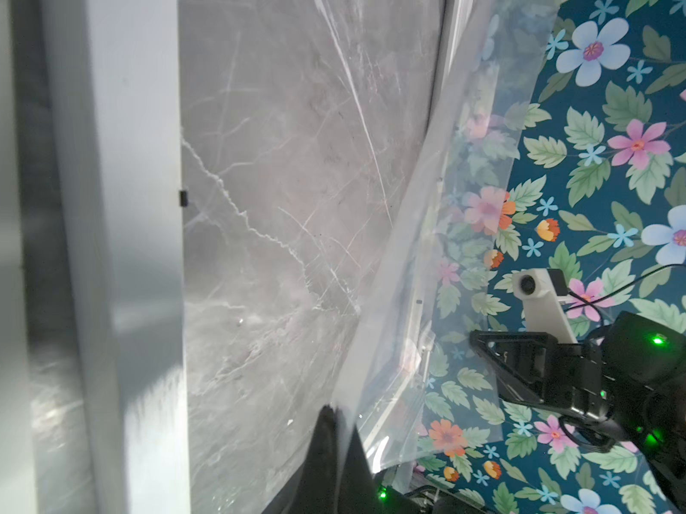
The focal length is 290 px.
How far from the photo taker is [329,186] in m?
0.186

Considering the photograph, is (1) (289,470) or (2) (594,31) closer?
(1) (289,470)

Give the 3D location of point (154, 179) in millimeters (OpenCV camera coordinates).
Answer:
(-49, -19, 74)

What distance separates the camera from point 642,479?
51.4 centimetres

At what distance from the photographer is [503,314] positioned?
1.942 feet

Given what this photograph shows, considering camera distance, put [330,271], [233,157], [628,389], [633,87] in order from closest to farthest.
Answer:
[233,157]
[330,271]
[628,389]
[633,87]

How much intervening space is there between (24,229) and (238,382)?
0.105 metres

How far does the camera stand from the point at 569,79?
1.563 feet

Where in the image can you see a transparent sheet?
(432, 267)

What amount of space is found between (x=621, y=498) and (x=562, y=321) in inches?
21.23

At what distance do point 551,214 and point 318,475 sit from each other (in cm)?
60.8

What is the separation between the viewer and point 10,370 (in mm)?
73

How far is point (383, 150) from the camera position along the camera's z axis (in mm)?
245

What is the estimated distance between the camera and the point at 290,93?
14.1 cm

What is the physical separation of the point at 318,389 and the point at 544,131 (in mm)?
555

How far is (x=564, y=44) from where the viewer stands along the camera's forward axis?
47.3 cm

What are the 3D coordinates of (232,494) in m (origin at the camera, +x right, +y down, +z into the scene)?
(-0.062, 0.126, 0.159)

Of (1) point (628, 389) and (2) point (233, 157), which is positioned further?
(1) point (628, 389)
